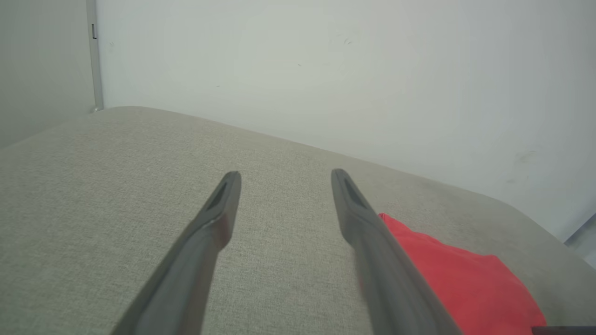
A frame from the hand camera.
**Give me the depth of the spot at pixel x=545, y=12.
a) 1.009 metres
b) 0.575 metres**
b)

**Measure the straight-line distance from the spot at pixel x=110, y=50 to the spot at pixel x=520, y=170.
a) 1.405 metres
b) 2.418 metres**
a)

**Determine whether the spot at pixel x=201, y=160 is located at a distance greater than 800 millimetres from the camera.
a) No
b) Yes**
a)

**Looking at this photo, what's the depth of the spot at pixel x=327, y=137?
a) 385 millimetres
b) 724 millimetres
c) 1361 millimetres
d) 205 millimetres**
b)

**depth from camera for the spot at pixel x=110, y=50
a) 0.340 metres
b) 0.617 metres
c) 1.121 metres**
b)

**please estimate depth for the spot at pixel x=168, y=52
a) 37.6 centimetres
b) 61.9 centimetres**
b)

